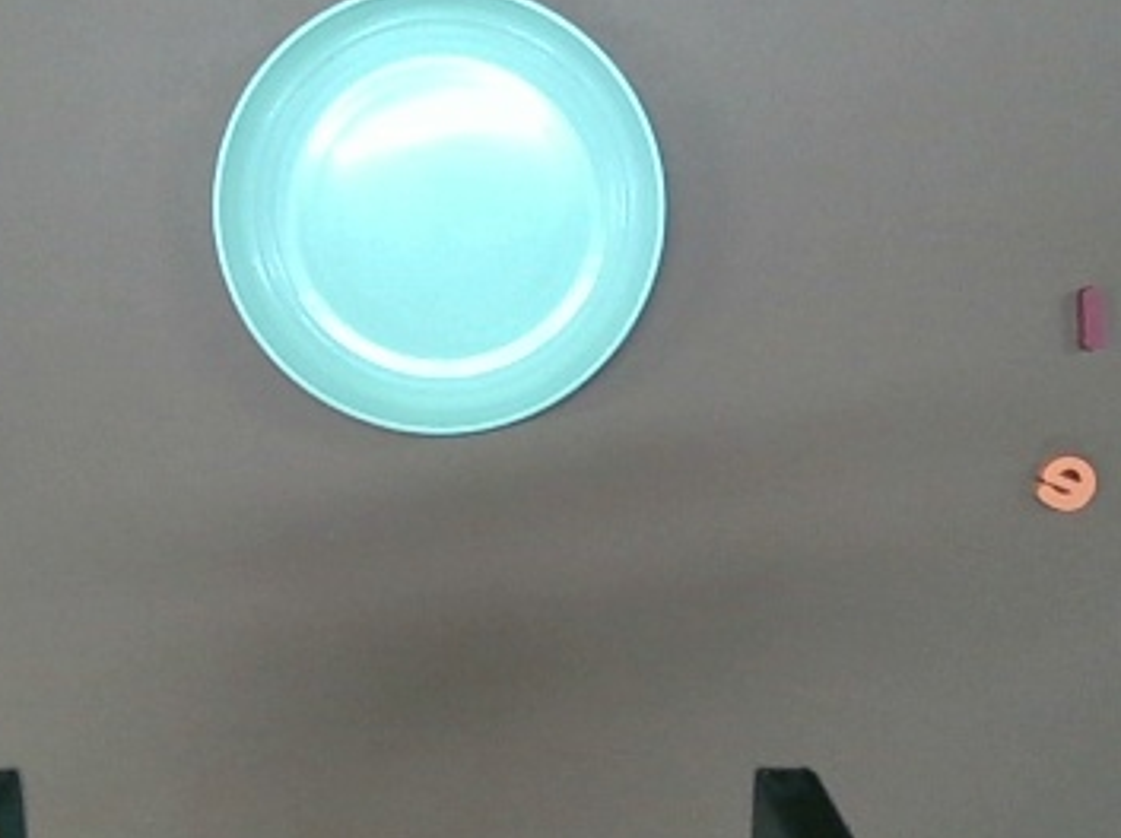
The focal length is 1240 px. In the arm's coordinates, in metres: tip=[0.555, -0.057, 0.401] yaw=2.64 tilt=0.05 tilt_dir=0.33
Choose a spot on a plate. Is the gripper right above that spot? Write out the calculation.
Plate: pixel (436, 176)
Where the gripper would land: (480, 356)
Error right in the image ≈ -0.018 m
Error up in the image ≈ 0.081 m
Image right, in the arm's axes = (cos(yaw), sin(yaw)) = (cos(2.64), sin(2.64)) = (-0.877, 0.481)
Image up, in the arm's axes = (-sin(yaw), cos(yaw)) = (-0.481, -0.877)
Move = error right × image right + error up × image up = -0.018 × (-0.877, 0.481) + 0.081 × (-0.481, -0.877) = (-0.023, -0.080) m
Target = tip + move = (0.555, -0.057) + (-0.023, -0.080) = (0.532, -0.137) m
Distance to move = √((-0.023)² + (-0.080)²) = 0.083 m
Lined up (within 0.02 m)? 0.083 ≥ 0.02, so no
